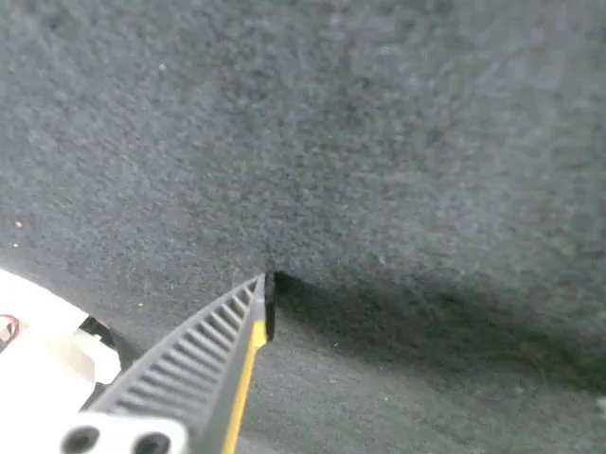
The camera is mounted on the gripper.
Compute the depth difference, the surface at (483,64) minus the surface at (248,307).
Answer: I'd say -0.028 m.
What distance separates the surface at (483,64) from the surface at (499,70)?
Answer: Just about 0.003 m.
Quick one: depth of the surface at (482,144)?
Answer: I'd say 0.094 m.
